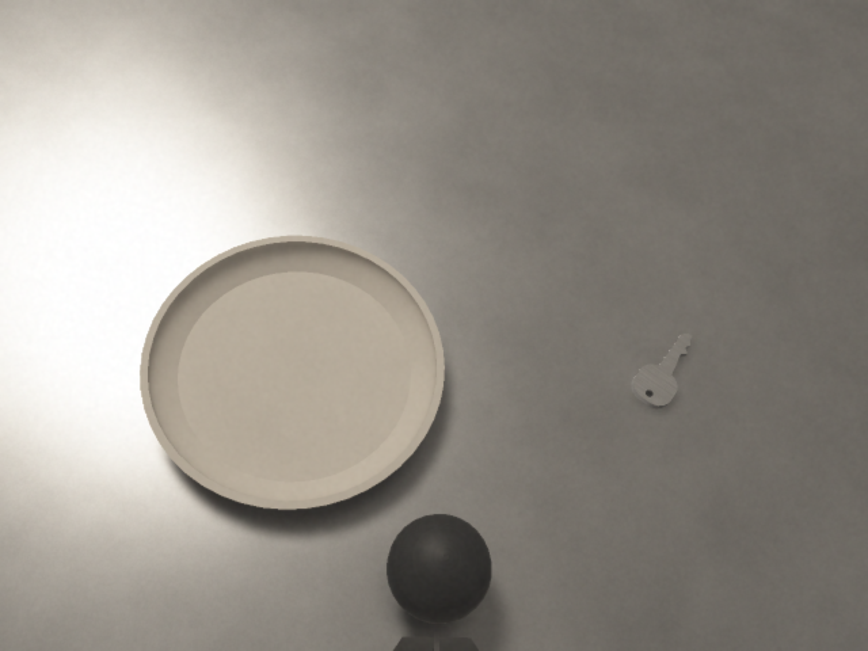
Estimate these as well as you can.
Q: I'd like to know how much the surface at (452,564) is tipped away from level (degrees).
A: 10
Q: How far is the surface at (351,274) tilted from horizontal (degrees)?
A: 31
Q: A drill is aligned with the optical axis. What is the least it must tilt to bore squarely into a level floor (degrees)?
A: 28
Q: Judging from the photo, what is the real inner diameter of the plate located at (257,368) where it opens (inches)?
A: 5.1
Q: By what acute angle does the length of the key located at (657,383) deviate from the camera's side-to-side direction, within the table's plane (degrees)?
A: 52
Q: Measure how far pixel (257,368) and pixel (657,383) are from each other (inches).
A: 7.7
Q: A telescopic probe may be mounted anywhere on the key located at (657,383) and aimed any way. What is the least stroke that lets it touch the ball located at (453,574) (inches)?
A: 4.5
